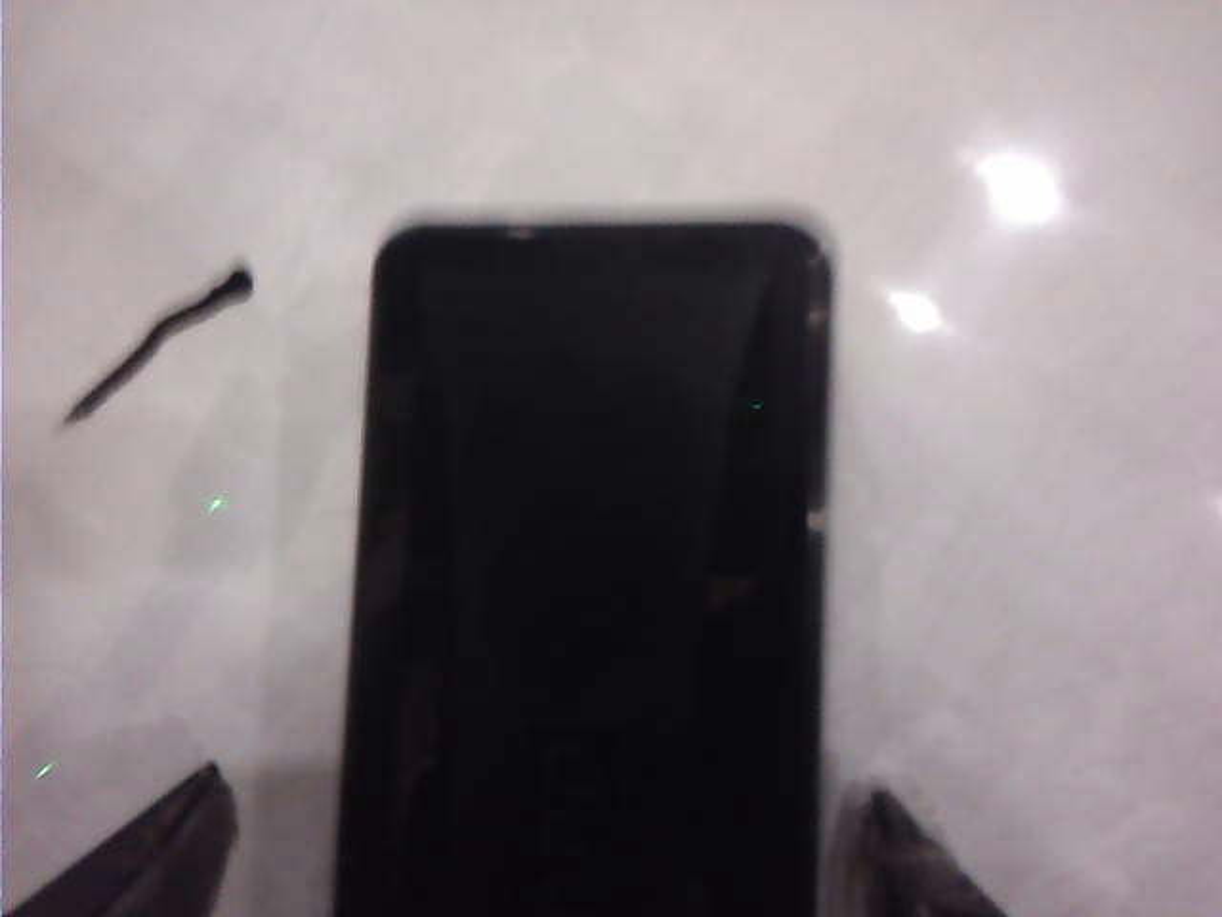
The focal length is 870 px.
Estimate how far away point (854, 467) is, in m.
0.11
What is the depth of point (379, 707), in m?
0.11
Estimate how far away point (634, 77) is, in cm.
11.9
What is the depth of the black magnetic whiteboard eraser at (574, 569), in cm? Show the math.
Real size: about 6.0 cm
Edge pixels: (356, 564), (823, 576)
Apparent size = sqrt((823 - 356)^2 + (576 - 564)^2) = 467 px
Distance = focal length * real size / apparent size = 870 * 6.0 / 467 = 11.2 cm
